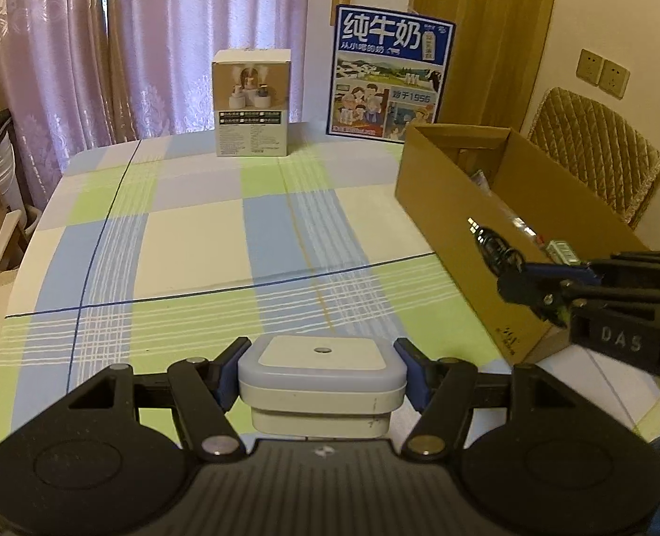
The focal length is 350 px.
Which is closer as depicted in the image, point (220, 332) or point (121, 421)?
point (121, 421)

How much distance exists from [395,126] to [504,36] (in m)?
0.48

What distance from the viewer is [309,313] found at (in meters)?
0.38

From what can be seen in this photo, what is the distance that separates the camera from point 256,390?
0.11 meters

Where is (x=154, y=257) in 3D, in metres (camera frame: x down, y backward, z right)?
(-0.013, -0.415, -0.226)

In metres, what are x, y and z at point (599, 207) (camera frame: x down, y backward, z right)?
(-0.081, -0.379, 0.376)

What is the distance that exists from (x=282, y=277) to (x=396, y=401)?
31.5 centimetres

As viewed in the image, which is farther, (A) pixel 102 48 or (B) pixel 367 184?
(A) pixel 102 48

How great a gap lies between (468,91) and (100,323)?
972 mm

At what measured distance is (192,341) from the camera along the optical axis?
340 millimetres

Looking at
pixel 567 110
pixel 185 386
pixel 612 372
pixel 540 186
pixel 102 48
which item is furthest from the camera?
pixel 102 48

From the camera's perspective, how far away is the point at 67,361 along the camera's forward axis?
29.3 cm

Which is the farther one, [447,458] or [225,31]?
[225,31]

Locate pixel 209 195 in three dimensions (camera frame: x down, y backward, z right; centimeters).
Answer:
(-11.1, -51.7, -18.8)

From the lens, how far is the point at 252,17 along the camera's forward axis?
1.15 meters

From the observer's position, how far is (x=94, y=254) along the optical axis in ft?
1.33

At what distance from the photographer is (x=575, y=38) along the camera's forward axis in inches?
25.97

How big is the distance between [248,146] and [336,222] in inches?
9.48

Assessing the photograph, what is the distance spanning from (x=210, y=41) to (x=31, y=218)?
3.789 ft

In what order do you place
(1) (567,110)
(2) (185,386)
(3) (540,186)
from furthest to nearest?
1. (1) (567,110)
2. (3) (540,186)
3. (2) (185,386)

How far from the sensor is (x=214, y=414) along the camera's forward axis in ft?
0.23

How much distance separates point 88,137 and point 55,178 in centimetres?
27.8

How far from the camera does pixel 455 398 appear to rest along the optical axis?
0.08 metres
